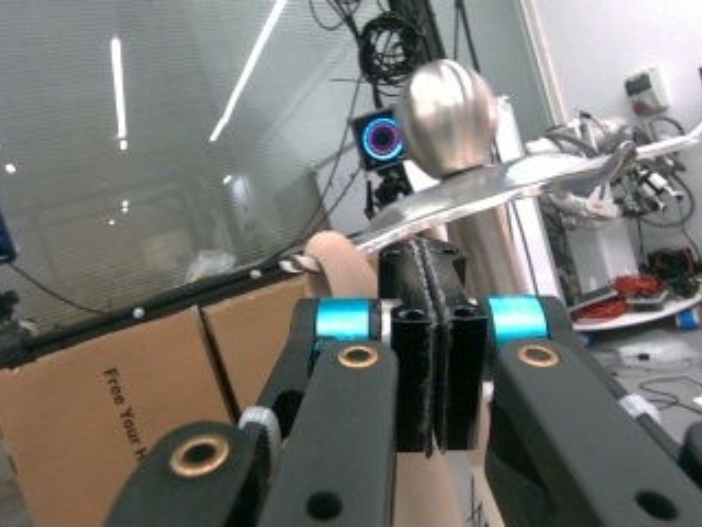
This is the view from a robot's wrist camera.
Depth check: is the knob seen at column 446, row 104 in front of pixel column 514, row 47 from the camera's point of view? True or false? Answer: true
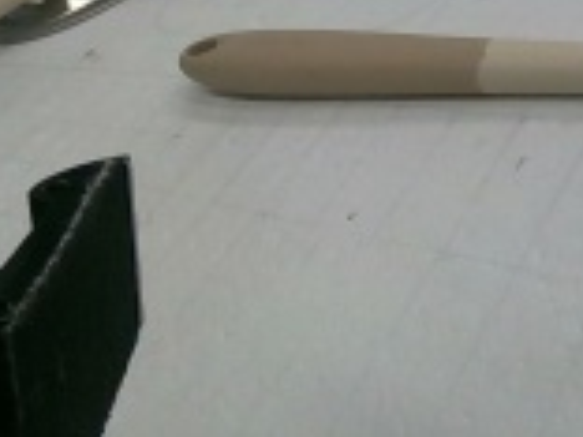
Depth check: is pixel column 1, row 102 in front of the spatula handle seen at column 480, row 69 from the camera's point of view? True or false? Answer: false
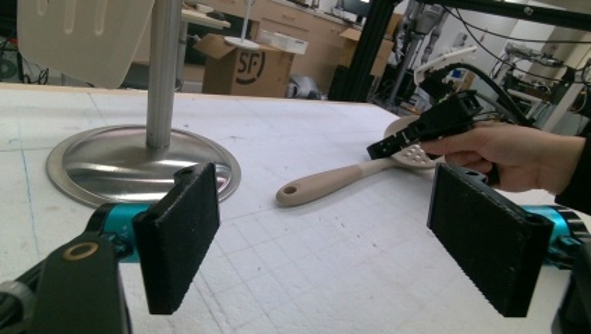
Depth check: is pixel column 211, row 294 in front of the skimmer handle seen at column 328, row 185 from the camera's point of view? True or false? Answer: true
